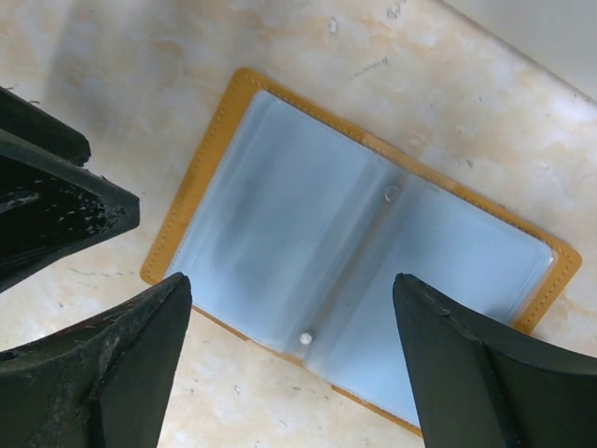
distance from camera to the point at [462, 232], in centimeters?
Roughly 16.7 centimeters.
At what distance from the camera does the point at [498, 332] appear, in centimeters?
Roughly 8.8 centimeters.
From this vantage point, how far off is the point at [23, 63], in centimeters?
Roughly 17.8 centimeters.
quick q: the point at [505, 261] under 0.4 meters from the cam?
Yes.
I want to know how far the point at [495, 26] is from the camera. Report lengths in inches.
Roughly 6.0 inches.
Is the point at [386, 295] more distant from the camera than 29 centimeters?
No.
